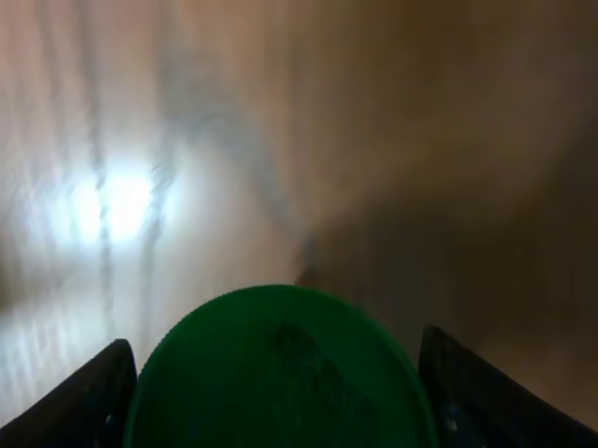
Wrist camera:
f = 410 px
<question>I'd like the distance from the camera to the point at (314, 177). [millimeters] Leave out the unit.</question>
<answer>161</answer>
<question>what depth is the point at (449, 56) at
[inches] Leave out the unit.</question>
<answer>6.2</answer>
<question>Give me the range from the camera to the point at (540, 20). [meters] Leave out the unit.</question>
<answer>0.158</answer>
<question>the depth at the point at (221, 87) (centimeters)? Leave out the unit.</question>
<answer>15.9</answer>
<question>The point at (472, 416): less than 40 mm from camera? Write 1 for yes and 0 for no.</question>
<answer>0</answer>
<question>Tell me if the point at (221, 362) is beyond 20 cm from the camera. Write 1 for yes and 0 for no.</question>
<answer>0</answer>
